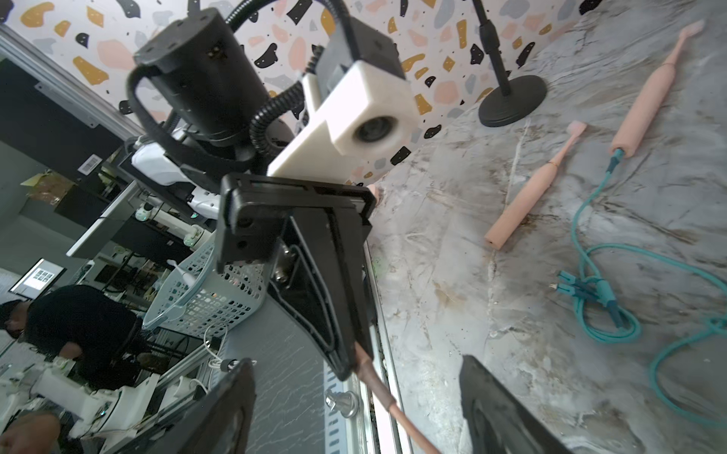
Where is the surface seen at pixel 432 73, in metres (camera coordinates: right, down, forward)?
(0.173, -0.330, 0.594)

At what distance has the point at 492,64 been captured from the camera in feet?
1.471

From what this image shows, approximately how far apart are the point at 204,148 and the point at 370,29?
15.8cm

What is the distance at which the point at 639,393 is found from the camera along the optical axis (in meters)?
0.207

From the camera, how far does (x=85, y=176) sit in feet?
2.114

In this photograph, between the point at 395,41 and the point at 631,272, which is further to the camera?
the point at 395,41

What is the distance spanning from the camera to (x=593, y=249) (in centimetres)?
28.0

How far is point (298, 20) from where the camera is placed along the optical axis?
516 millimetres

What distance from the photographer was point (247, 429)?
8.9 cm

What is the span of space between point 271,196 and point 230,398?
3.35 inches

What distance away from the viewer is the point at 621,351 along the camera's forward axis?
22.6cm

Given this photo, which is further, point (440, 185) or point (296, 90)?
point (440, 185)

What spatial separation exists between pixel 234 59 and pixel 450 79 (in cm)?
58.3

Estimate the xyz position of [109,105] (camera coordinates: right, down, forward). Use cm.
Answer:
(-53.5, -24.1, 54.9)

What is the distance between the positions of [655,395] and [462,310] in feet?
0.547

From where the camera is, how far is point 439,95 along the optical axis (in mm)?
623

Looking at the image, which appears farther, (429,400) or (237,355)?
(237,355)
